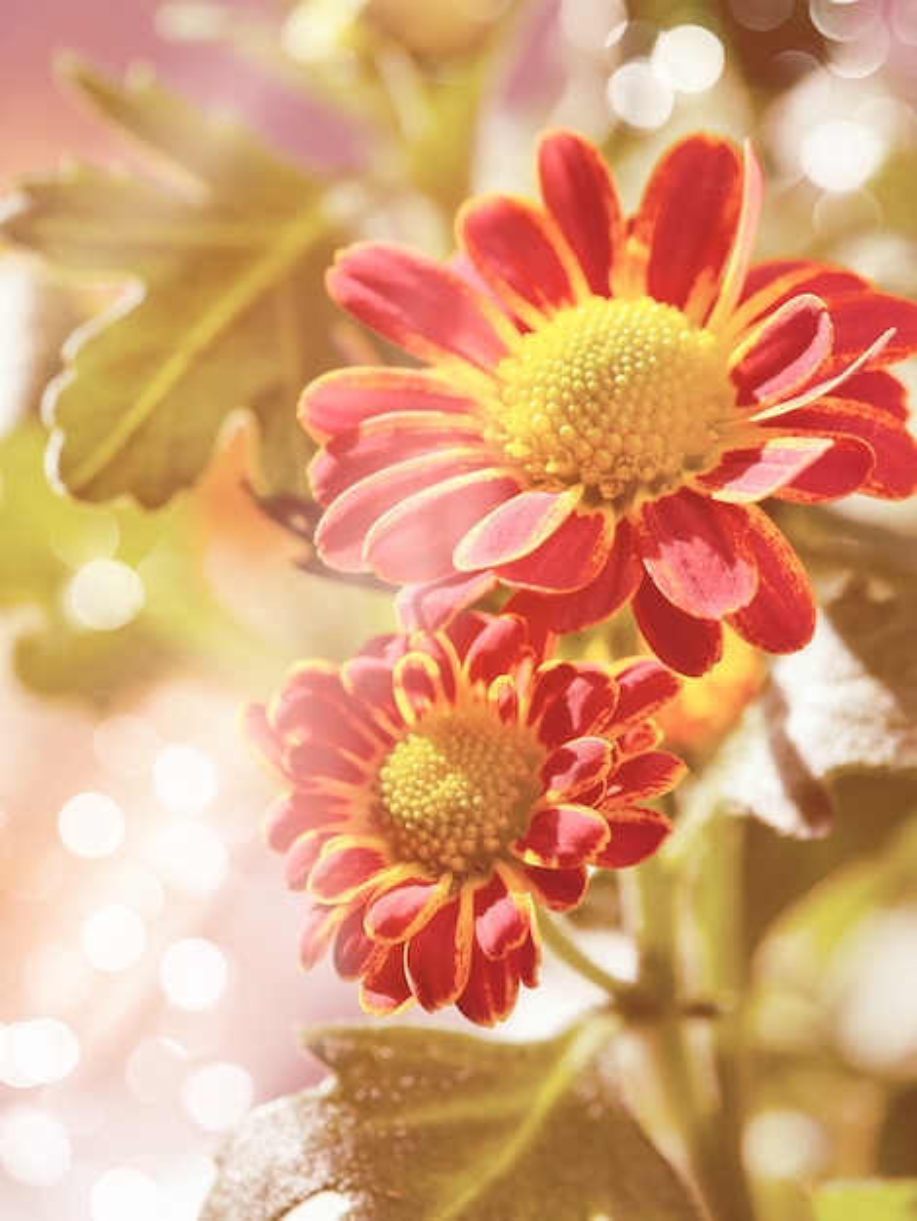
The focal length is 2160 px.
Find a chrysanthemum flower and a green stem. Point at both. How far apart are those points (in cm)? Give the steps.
Chrysanthemum flower: pixel (459, 804), depth: about 15.5 cm
Green stem: pixel (592, 970), depth: about 18.6 cm
Offset in the image plane: about 2.1 cm
Depth offset = 18.6 - 15.5 = 3.1 cm
Total distance = sqrt(offset in the image plane^2 + depth offset^2) = sqrt(2.1^2 + 3.1^2) = 3.7 cm
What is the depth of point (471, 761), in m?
0.16
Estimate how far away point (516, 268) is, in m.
0.17
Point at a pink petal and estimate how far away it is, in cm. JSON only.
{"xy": [740, 242], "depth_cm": 16.0}
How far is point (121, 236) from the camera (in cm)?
21.7
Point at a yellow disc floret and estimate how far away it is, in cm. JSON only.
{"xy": [613, 398], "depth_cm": 16.0}
